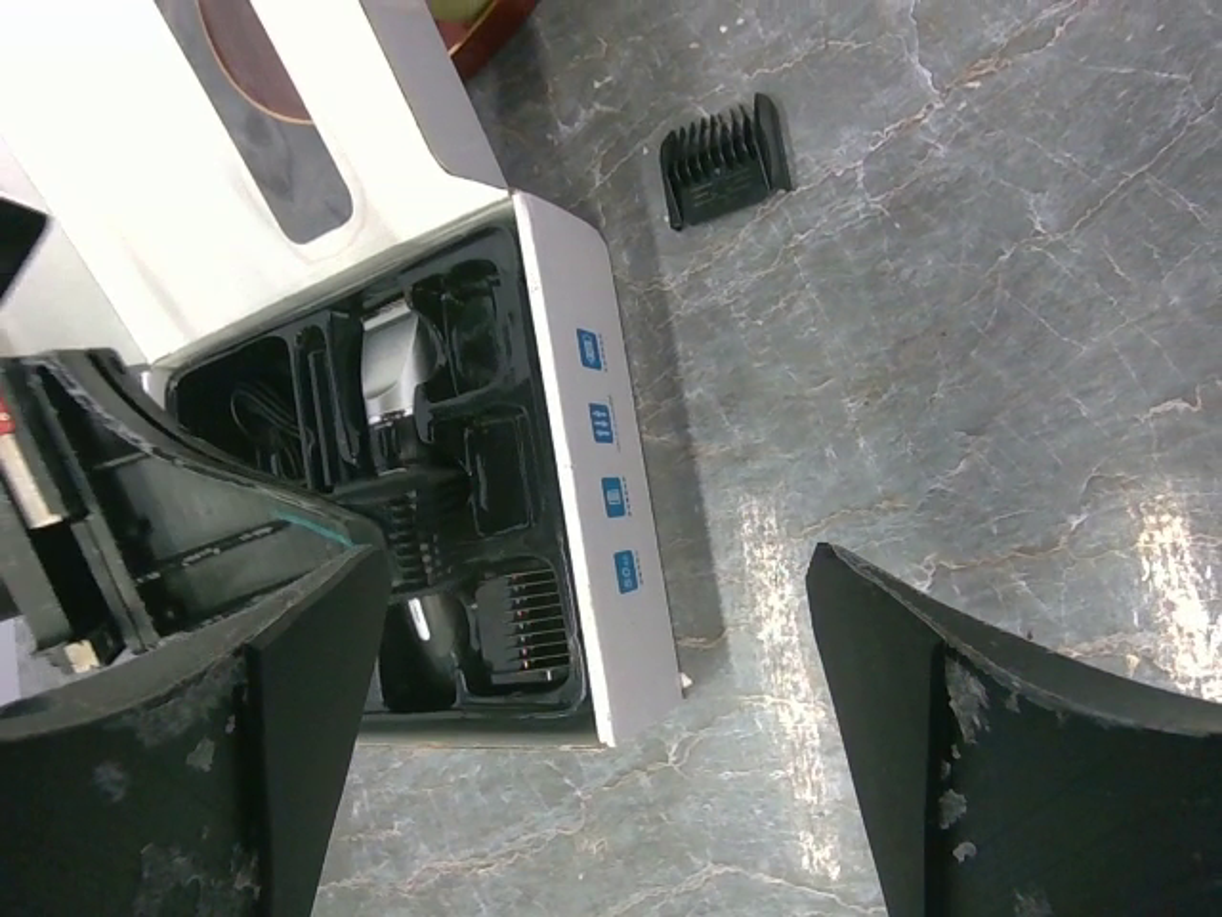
Q1. To pick up the small black plastic comb guard at (722, 163), how wide is it across? A rough figure will do. Say it as you would aloud.
A1. Forty-seven millimetres.

Q2. Where along the depth axis is the small black plastic comb guard at (722, 163), counting from the camera? A rough figure will do. Say it as you would aloud.
A2. Two hundred eighty-nine millimetres.

